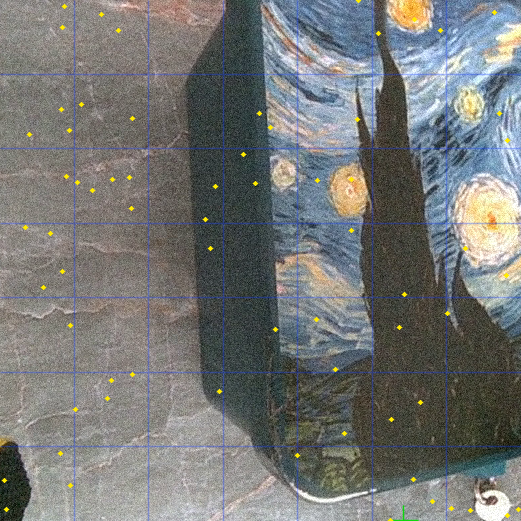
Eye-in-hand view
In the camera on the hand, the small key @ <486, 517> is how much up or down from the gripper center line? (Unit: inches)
Down by 4.7 inches

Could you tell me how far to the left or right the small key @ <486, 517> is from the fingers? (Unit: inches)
Right by 3.4 inches

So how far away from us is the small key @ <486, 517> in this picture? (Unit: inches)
Approximately 8.8 inches

